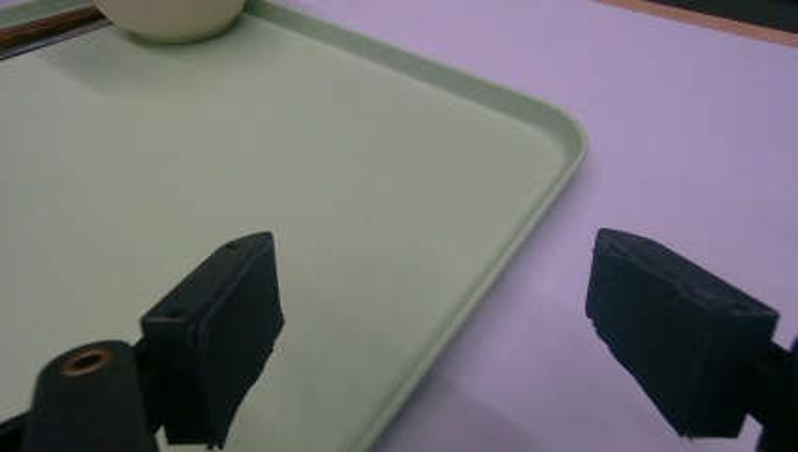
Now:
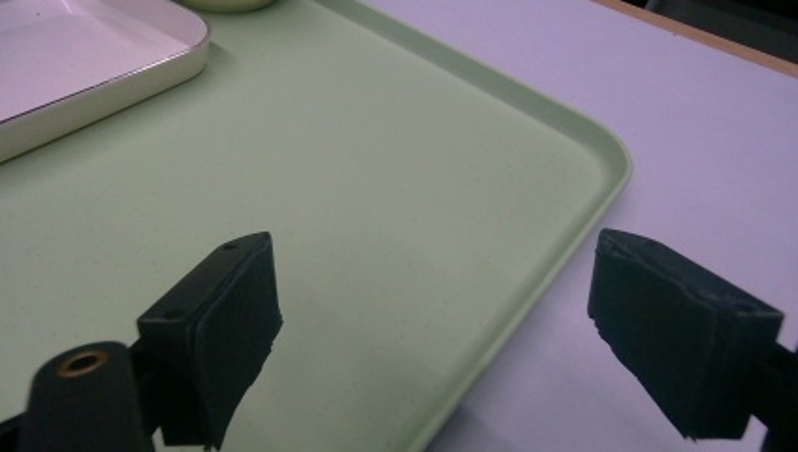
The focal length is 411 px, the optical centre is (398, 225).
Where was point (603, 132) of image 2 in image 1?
[557, 113]
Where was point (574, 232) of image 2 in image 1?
[532, 213]
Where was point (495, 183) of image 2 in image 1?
[452, 174]
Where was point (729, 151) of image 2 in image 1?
[692, 119]
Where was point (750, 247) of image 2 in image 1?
[715, 210]
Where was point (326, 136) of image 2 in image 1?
[282, 147]
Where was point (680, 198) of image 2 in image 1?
[642, 170]
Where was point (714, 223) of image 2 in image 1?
[678, 190]
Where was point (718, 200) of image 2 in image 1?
[681, 167]
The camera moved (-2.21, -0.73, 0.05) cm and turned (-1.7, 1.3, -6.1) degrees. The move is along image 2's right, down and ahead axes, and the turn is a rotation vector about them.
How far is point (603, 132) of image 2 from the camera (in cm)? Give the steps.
Match in image 1: (557, 113)
Lens distortion: small
With the camera's turn undone = (557, 113) rotated by (1.7, -1.3, 6.1) degrees = (559, 118)
Parallax in x = 559 - 603 = -44 px
Pixels from centre = 559 - 398 = 161 px
Depth = (focal length * move right - pixels from centre * move ahead) / parallax = (411 * (-2.21) - 161 * 0.05) / (-44) = (-908.31 - 8.05) / (-44) = -916.36 / (-44) = 20.8 cm
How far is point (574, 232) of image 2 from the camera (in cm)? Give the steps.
Match in image 1: (532, 213)
Lens distortion: small
With the camera's turn undone = (532, 213) rotated by (1.7, -1.3, 6.1) degrees = (523, 215)
Parallax in x = 523 - 574 = -51 px
Pixels from centre = 523 - 398 = 125 px
Depth = (focal length * move right - pixels from centre * move ahead) / parallax = (411 * (-2.21) - 125 * 0.05) / (-51) = (-908.31 - 6.25) / (-51) = -914.56 / (-51) = 17.9 cm
